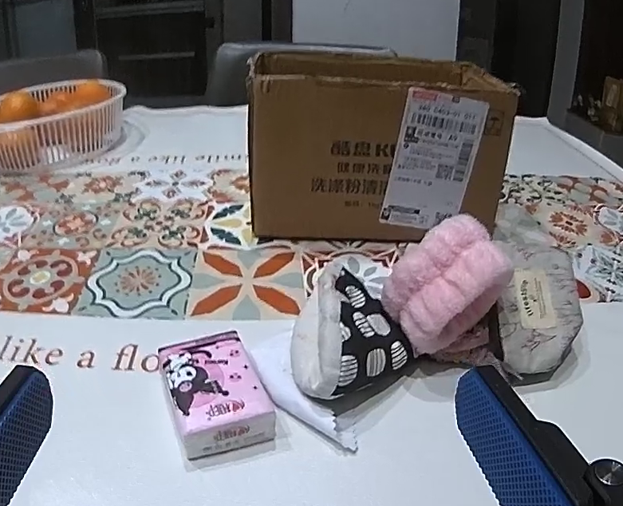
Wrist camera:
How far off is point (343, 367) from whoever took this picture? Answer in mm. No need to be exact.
about 263 mm

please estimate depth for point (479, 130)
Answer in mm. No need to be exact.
about 399 mm

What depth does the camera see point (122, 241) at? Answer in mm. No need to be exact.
about 440 mm

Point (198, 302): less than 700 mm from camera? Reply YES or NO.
YES

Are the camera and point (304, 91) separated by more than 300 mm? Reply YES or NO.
YES

